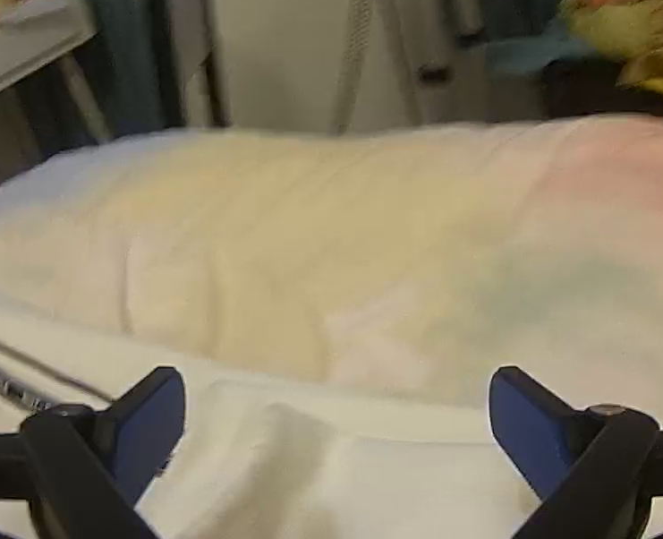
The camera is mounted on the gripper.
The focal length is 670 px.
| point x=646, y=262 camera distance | 34.8 cm |
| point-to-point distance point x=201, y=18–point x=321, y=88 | 60.9 cm |
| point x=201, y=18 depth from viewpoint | 112.5 cm |
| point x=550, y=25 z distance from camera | 123.3 cm |
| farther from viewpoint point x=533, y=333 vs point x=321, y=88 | Point x=321, y=88 |
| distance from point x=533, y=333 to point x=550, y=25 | 109.6 cm |
